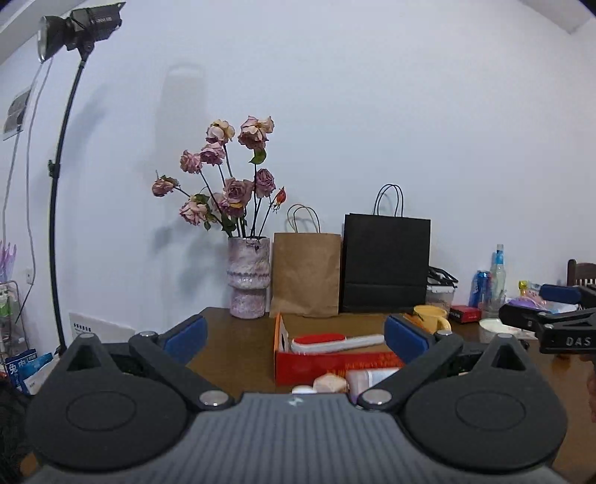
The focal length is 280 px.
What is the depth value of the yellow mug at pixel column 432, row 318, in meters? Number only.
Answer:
0.637
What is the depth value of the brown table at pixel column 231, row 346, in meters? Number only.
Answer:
0.601
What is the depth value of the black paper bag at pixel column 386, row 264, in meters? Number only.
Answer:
0.768
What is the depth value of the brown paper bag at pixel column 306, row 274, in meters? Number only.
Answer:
0.827
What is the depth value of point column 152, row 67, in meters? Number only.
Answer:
0.878
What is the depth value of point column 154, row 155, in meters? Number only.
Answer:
0.900
